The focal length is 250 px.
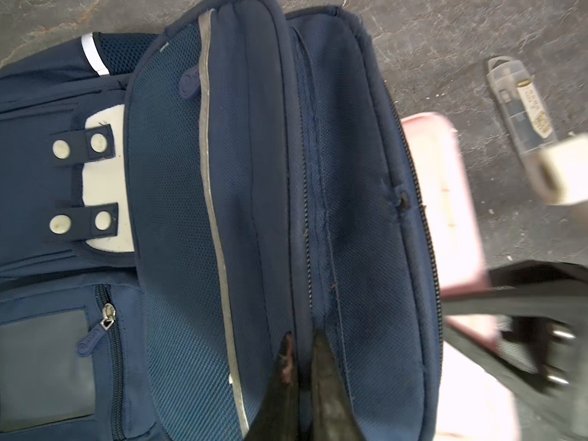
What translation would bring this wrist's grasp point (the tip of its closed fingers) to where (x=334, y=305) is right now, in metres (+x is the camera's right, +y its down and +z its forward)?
(0.013, -0.014, 0.008)

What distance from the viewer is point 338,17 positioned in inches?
4.44

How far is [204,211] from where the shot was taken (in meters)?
0.142

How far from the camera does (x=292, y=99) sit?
0.303 ft

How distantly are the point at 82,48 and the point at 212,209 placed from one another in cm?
20.5

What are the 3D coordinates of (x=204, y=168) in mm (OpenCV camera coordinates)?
(-46, -25, 130)

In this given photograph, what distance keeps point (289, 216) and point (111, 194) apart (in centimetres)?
19.0

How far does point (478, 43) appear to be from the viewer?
12.16 inches

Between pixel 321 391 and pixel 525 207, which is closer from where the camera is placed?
pixel 321 391

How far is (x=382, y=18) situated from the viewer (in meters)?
0.310

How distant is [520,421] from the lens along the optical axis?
0.892 feet

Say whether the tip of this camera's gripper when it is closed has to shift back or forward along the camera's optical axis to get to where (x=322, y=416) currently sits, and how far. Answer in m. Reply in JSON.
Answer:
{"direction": "back", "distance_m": 0.029}

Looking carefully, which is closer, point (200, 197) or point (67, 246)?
point (200, 197)

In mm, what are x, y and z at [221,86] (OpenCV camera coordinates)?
(-37, -65, 128)

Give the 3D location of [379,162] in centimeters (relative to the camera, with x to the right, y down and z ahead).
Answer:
(3.4, -2.1, 9.5)

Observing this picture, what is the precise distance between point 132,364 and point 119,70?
0.234 metres

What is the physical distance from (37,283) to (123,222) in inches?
3.22

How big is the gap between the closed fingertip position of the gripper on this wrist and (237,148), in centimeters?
9.1

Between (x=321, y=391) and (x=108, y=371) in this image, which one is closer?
(x=321, y=391)

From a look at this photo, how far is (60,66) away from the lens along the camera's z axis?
0.213 m

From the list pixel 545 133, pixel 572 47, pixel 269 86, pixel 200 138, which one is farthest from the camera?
pixel 572 47

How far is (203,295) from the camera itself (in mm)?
137

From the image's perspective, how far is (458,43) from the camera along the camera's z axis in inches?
12.16

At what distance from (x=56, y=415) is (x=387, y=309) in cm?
28.5

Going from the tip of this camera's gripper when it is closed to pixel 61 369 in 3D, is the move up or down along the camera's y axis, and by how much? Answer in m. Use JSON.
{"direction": "down", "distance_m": 0.066}

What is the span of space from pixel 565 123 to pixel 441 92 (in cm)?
17.2

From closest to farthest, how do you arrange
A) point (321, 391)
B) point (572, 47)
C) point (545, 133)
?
point (321, 391), point (545, 133), point (572, 47)
